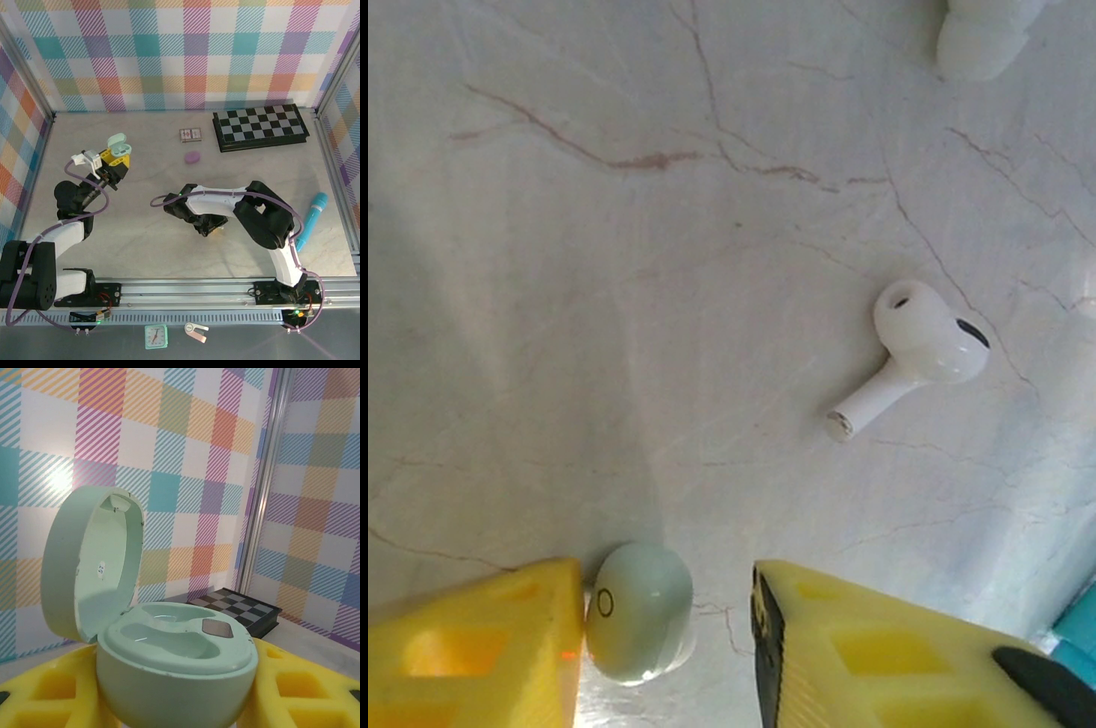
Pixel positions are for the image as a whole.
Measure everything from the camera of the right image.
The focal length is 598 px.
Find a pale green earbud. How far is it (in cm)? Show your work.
Pixel: (638, 611)
Edge pixels: (639, 542), (639, 683)
Span in pixels = 683 - 542 = 141 px
Physical span ≈ 2.0 cm
Distance from the camera = focal length · physical span / span in pixels = 598 · 2.0 / 141 = 8.5 cm
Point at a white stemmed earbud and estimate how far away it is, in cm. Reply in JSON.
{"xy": [919, 352], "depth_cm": 10.5}
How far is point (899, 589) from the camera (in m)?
0.162
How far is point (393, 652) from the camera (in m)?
0.064
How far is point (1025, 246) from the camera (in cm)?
12.9
